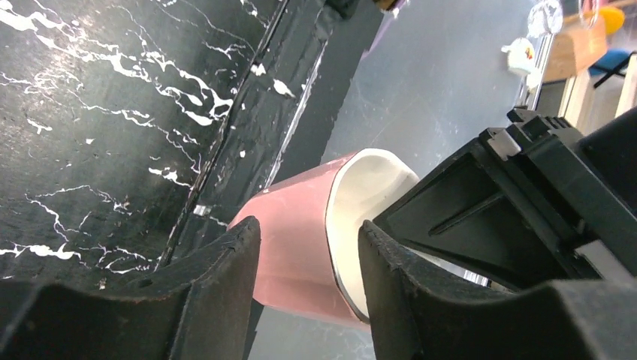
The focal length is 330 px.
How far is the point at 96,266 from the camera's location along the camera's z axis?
28.5cm

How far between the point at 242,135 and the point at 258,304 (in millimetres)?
194

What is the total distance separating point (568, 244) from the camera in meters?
0.112

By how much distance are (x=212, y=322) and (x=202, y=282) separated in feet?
0.040

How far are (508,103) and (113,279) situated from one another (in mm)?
725

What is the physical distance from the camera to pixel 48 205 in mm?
265

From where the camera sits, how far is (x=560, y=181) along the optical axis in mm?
103

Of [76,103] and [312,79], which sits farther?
[312,79]

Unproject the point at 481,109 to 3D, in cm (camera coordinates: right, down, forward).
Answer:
(31.3, -13.8, 59.9)

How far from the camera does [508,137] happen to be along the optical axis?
0.108 metres

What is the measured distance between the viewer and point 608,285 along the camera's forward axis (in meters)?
0.034

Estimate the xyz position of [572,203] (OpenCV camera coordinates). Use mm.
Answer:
(83, 7, 102)

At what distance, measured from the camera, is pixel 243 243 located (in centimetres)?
10.8

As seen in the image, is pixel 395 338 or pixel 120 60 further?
pixel 120 60

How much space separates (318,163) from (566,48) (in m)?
1.802

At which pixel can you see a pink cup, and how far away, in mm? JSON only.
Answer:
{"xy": [293, 226], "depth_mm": 150}

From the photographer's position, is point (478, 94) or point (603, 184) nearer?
point (603, 184)

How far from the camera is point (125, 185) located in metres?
0.294
